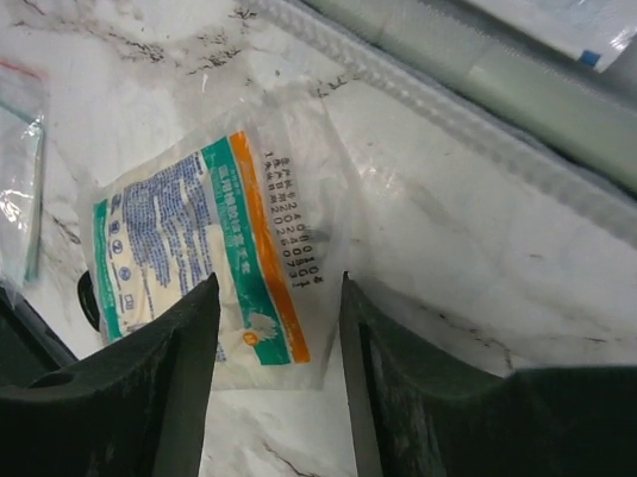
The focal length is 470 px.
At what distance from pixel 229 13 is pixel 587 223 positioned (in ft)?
0.405

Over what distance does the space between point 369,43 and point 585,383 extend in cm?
11.7

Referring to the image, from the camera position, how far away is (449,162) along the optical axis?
128 millimetres

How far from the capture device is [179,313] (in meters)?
0.113

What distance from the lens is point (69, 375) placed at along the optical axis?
77mm

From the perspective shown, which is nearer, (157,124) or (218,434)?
(157,124)

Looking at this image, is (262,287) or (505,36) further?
(262,287)

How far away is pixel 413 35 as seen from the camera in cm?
12.5

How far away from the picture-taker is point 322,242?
15.2 centimetres

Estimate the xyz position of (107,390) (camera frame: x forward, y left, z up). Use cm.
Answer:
(6.6, 3.0, -2.2)

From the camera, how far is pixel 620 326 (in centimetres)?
11.8

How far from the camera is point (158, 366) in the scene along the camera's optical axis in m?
0.085

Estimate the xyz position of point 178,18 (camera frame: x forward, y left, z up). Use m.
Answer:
(0.162, 0.050, 0.078)

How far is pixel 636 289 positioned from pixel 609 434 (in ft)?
0.326

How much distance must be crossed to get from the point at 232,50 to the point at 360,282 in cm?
8.8

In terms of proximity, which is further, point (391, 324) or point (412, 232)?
point (412, 232)

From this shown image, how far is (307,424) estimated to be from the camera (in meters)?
0.176

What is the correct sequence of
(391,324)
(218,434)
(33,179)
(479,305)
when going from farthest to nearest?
(33,179), (218,434), (479,305), (391,324)

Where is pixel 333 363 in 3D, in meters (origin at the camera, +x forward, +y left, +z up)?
(0.163, -0.005, -0.043)

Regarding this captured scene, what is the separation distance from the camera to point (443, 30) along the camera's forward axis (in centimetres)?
12.1

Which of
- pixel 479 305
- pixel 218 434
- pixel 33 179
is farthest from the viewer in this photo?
pixel 33 179

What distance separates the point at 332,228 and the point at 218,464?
12.9 cm

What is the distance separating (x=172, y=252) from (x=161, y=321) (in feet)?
0.240
